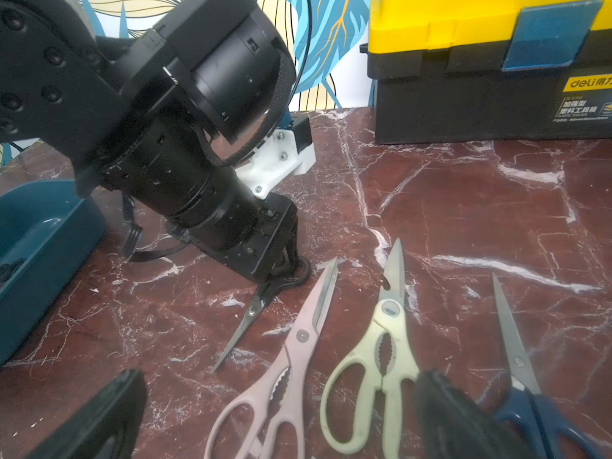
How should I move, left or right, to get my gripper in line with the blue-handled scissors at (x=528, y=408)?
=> That's right.
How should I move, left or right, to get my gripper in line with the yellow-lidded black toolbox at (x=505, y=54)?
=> That's right.
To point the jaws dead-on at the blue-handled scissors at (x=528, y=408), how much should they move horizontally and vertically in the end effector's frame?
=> The sideways and vertical offset from the gripper's axis to the blue-handled scissors at (x=528, y=408) is 0.173 meters to the right and 0.109 meters down.
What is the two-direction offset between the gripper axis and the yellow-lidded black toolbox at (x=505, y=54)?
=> Move 0.252 meters to the right and 0.101 meters up.
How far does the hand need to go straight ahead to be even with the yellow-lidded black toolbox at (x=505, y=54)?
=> The yellow-lidded black toolbox at (x=505, y=54): 0.301 meters.
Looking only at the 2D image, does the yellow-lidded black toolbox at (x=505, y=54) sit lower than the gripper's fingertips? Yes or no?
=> No.
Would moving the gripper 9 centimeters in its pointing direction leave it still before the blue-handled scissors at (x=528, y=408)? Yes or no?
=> no
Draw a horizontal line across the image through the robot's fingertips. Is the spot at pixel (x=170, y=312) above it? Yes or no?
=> Yes.
